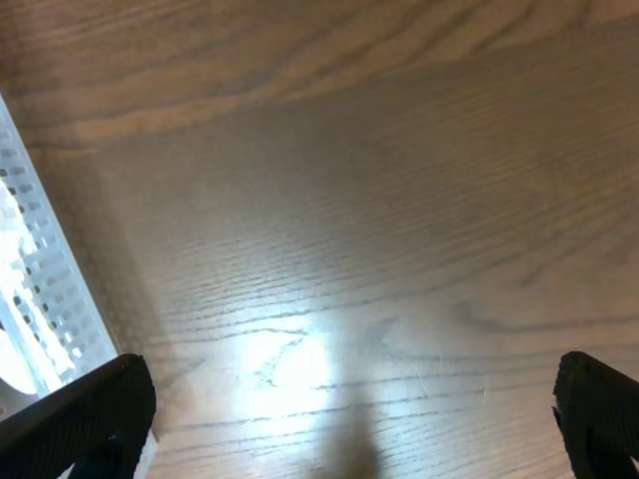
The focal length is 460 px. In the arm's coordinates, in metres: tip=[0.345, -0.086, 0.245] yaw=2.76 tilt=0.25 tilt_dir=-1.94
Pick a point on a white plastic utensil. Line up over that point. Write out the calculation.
White plastic utensil: at (3, 358)
Spot straight below the gripper: (347, 206)
Offset right in the image: about -0.277 m
Offset up in the image: about -0.125 m
Image right, in the arm's axes = (cos(yaw), sin(yaw)) = (cos(2.76), sin(2.76)) = (-0.928, 0.372)
Image up, in the arm's axes = (-sin(yaw), cos(yaw)) = (-0.372, -0.928)
Move = offset right * image right + offset up * image up = -0.277 * (-0.928, 0.372) + (-0.125) * (-0.372, -0.928) = (0.304, 0.013) m
New position = tip + move = (0.345, -0.086) + (0.304, 0.013) = (0.649, -0.073) m
Length of the move = sqrt(0.304^2 + 0.013^2) = 0.304 m
Already lined up (within 0.02 m)? 0.304 >= 0.02, so no
